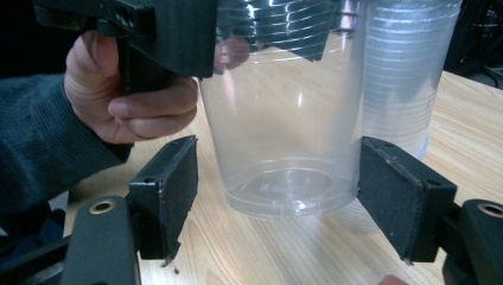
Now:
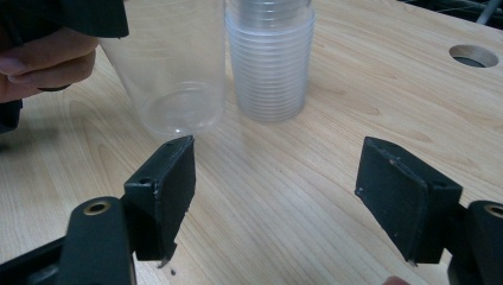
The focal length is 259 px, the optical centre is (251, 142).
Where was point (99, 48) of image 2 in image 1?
[199, 117]
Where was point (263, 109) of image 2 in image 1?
[355, 218]
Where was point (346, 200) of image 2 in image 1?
out of view
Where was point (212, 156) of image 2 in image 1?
[295, 259]
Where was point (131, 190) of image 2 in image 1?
on the gripper
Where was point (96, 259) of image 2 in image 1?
on the gripper
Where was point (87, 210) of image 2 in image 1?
on the gripper
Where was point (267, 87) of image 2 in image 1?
hidden
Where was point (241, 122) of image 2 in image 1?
[327, 223]
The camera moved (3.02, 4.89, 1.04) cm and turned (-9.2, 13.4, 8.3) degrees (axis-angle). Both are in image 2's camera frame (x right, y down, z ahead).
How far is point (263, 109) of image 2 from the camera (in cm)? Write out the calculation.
Match in image 1: (355, 218)
Lens distortion: small
Without the rotation = (355, 218) rotated by (9.2, -13.4, -8.3) degrees = (294, 161)
Parallax in y = 161 − 109 = 52 px
Pixels from centre = 161 − 142 = 19 px
Depth = (focal length × move down − pixels from centre × move ahead) / parallax = (259 × 4.89 − 19 × 1.04) / 52 = (1266.51 − 19.76) / 52 = 1246.75 / 52 = 24.0 cm
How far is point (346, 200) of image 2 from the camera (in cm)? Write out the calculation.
Match in image 1: out of view, so can't triangulate
Estimated depth ≈ 19.7 cm
